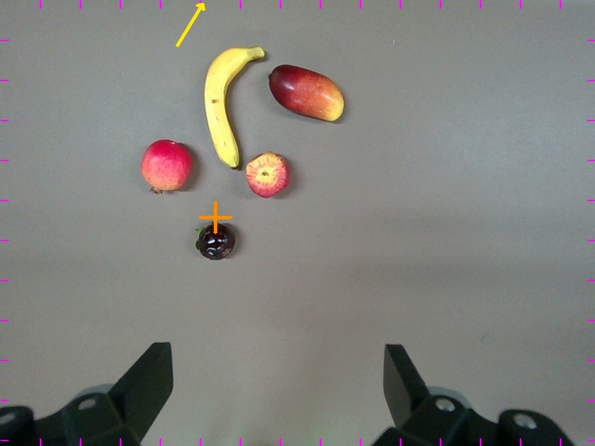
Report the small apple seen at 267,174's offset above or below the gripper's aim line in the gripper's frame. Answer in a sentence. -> In the gripper's frame, the small apple seen at 267,174 sits relative to its pointing line, up or down, at 108 mm up.
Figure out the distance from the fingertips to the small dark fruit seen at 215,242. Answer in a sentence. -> From the end effector fingertips to the small dark fruit seen at 215,242 it is 435 mm.
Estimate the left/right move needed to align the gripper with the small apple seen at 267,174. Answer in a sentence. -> The side-to-side move that centers the gripper on the small apple seen at 267,174 is 40 mm left.
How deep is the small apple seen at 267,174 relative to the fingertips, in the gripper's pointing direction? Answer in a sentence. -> Depth-wise, along the approach, the small apple seen at 267,174 lies in front of the fingers by 390 mm.
